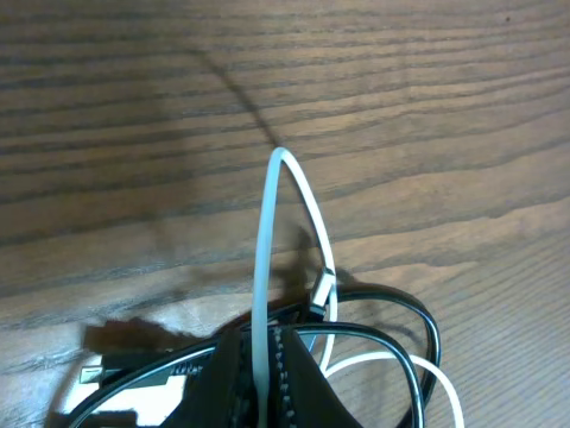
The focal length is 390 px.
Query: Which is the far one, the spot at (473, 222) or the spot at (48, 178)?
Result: The spot at (473, 222)
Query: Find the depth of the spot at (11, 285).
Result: About 10.9 cm
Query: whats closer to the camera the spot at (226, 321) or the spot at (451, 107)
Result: The spot at (226, 321)
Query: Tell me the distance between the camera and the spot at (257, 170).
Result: About 14.1 cm
